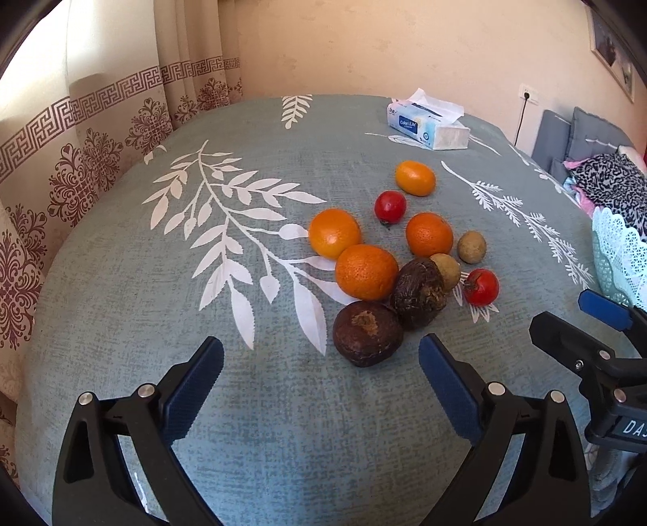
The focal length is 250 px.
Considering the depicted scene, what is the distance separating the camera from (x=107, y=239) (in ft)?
0.625

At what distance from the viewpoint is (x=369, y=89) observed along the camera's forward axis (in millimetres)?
907

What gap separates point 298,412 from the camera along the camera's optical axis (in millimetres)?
112

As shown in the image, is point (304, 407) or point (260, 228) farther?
point (260, 228)

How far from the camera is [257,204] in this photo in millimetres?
232

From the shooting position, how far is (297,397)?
11.8cm

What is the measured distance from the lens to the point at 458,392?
7.0cm

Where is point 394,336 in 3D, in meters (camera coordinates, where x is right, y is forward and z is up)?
(0.038, 0.123, -0.036)

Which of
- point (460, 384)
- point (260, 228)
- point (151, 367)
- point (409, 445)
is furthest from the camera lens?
point (260, 228)

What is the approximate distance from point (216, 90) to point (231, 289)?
2.433 feet

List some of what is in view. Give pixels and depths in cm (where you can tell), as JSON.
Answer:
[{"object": "teal leaf-print tablecloth", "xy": [121, 283], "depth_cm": 16.2}, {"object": "tissue pack", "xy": [429, 126], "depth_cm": 30.5}, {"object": "pale blue lattice basket", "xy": [619, 259]}]

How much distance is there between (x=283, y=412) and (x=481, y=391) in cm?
9.4

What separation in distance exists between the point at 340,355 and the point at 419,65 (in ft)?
4.131

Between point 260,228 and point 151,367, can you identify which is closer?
point 151,367

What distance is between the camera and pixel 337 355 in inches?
5.37

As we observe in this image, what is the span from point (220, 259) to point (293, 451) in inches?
5.71

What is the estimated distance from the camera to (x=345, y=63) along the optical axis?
2.673ft

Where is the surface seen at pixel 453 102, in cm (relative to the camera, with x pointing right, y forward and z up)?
(66.7, 91.3, 82.5)
